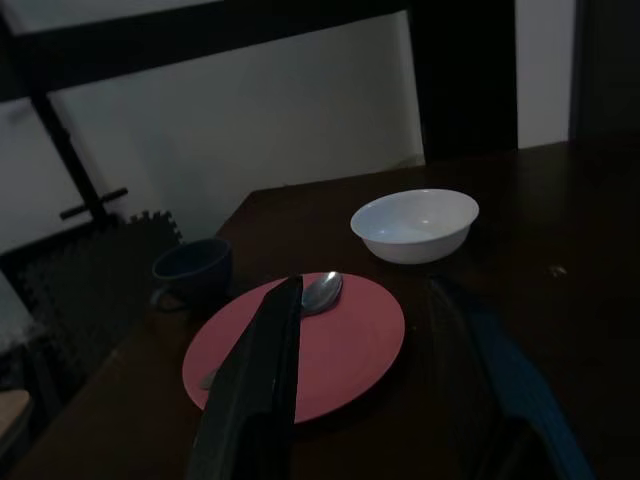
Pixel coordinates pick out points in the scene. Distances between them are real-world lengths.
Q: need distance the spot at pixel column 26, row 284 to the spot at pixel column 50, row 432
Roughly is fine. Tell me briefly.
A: Roughly 132 cm.
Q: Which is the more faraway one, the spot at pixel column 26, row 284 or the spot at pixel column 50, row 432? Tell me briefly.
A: Farther: the spot at pixel column 26, row 284
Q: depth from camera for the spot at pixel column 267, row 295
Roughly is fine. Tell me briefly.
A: Roughly 10 cm from the viewpoint.
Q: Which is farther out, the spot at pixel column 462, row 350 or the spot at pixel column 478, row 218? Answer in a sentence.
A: The spot at pixel column 478, row 218 is the more distant one.
